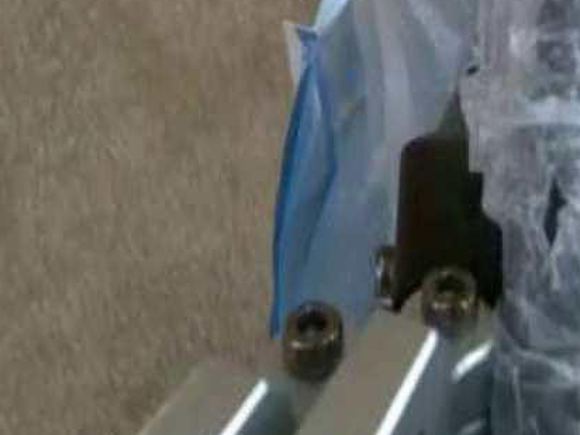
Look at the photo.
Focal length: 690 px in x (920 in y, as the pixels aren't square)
Prompt: I'd like to know the distance between the surface at (166, 85) and the surface at (140, 299).
Response: 0.099 m

Prompt: I'd like to know the distance between the surface at (140, 200) and the surface at (204, 273).
Response: 0.050 m

Prompt: I'd like to know the distance between the surface at (106, 300) and the surface at (134, 24).
Response: 0.128 m

Prompt: From where this photo was taken, how far away is the surface at (106, 300)?
Response: 0.412 m

Prompt: In this picture, how far from the camera is the surface at (204, 273)?
Response: 0.425 m

Prompt: Compute the depth of the surface at (134, 24) in camera coordinates.
Response: 0.445 m

